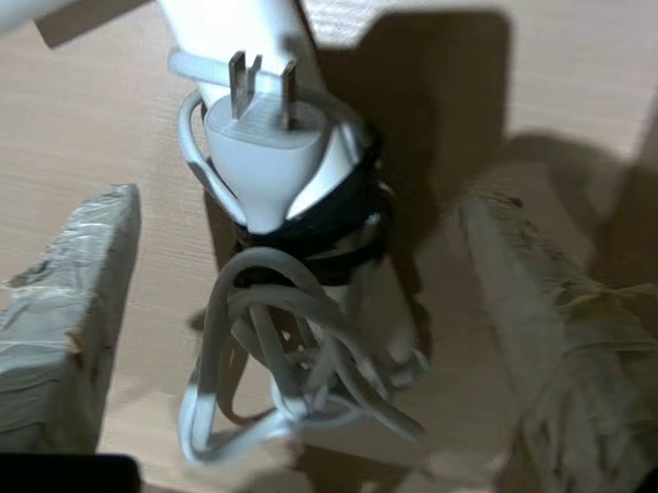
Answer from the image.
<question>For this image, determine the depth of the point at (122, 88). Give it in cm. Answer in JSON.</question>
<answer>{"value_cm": 17.4}</answer>
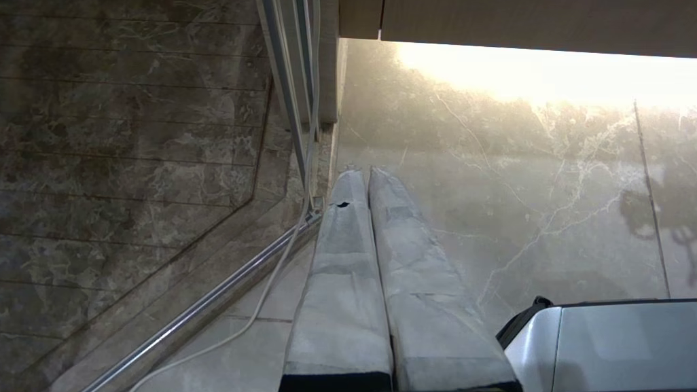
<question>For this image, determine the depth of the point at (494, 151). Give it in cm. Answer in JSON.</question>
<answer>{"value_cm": 84.5}</answer>
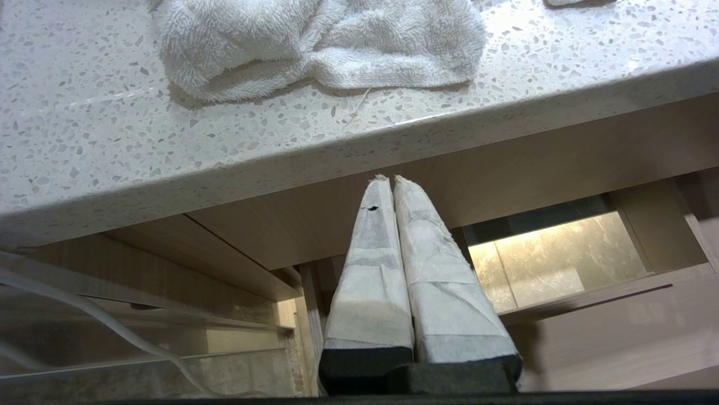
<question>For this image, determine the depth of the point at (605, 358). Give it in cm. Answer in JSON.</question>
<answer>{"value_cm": 66.8}</answer>
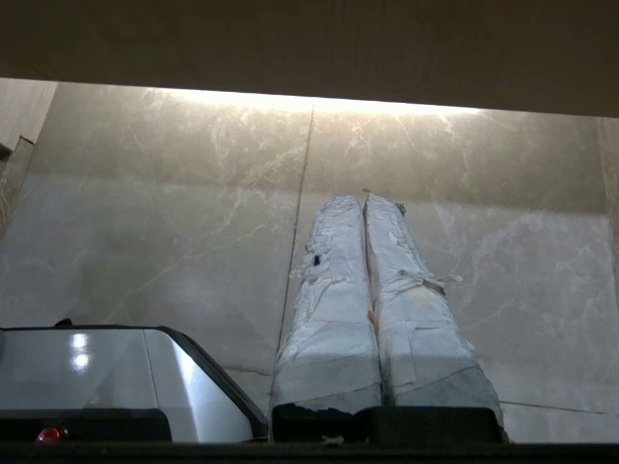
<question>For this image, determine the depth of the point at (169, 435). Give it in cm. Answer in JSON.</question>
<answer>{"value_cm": 45.7}</answer>
